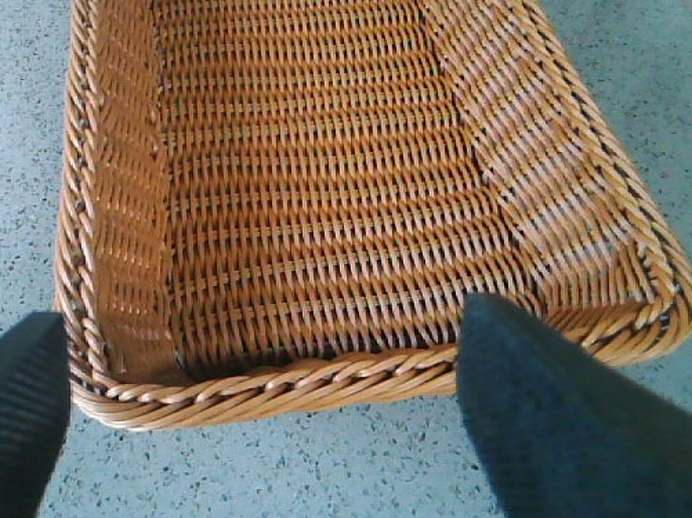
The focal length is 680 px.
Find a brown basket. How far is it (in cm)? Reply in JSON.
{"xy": [337, 130], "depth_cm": 37.0}
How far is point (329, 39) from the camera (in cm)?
41.2
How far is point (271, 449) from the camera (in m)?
0.281
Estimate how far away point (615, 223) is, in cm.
28.6
